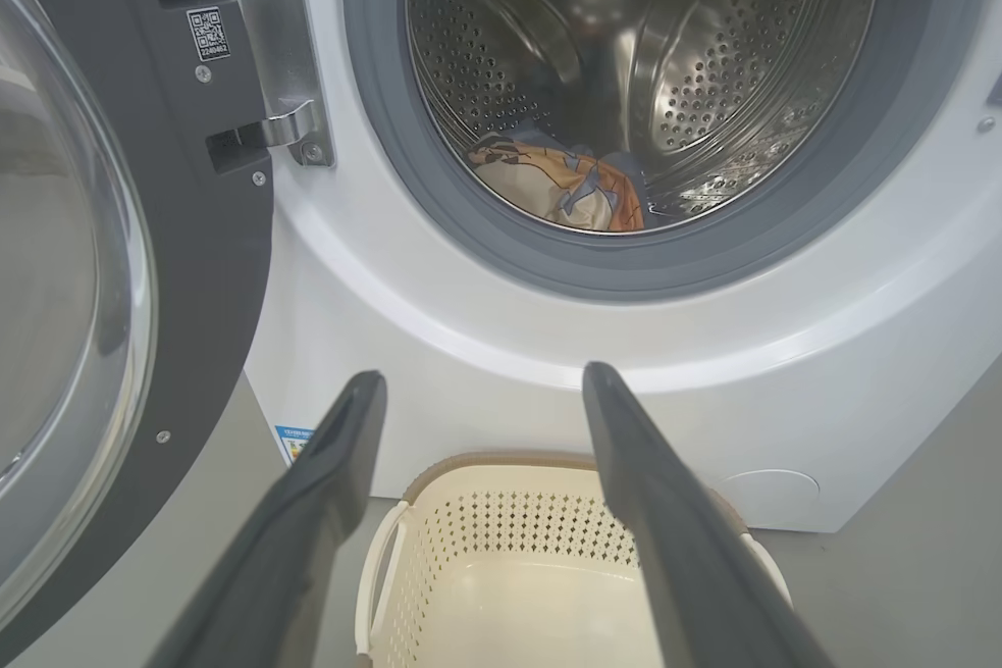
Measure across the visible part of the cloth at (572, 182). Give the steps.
Real size ≈ 18.9 cm
Endpoints: (469, 150), (643, 204)
Size in the image = √((643 - 469)² + (204 - 150)²) = 182 px
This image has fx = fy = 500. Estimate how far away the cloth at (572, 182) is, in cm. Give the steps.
Depth = focal length · real size / size in the image = 500 · 18.9 / 182 = 51.9 cm
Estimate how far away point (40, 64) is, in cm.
16.2
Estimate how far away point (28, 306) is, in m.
0.197
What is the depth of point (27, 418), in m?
0.199
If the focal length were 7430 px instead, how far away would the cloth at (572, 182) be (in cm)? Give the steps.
Depth = focal length · real size / size in the image = 7430 · 18.9 / 182 = 771.6 cm
